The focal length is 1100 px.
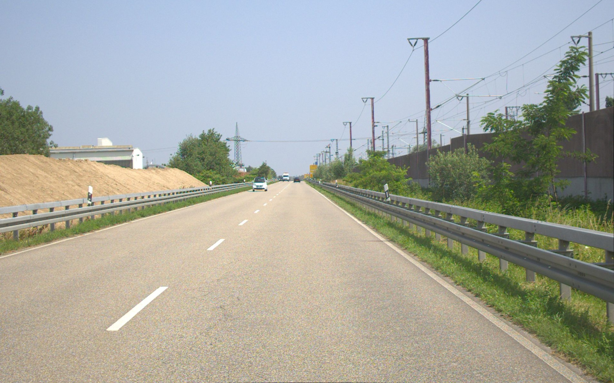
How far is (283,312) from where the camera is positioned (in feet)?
40.3

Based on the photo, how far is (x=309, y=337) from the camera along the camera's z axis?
10.4 metres

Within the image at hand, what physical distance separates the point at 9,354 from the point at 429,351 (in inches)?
143

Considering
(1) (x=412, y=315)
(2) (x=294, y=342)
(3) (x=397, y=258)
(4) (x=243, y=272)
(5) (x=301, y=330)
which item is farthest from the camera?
(3) (x=397, y=258)

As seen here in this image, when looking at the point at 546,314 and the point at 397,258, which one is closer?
the point at 546,314

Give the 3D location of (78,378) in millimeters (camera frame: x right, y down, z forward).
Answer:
(-1700, 1427, 8224)

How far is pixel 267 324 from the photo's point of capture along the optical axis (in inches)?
443

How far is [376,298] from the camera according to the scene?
13.7 meters

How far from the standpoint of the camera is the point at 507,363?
9012 mm

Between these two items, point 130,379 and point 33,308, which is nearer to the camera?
point 130,379

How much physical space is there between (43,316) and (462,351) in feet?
15.8

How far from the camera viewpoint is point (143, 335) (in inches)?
412

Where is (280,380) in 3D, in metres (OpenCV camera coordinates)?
(-0.18, 1.44, 8.20)

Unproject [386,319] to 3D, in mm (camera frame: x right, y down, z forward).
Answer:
(864, 1385, 11614)

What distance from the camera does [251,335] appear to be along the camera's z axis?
10.6m

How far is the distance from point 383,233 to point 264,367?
793 inches

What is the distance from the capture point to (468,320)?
1166 centimetres

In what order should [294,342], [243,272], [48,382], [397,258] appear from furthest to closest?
1. [397,258]
2. [243,272]
3. [294,342]
4. [48,382]

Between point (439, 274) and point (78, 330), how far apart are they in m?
7.44

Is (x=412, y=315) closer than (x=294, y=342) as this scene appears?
No

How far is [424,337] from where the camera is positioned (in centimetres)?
1042

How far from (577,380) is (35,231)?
70.6 feet

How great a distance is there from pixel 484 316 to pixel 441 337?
5.52 ft
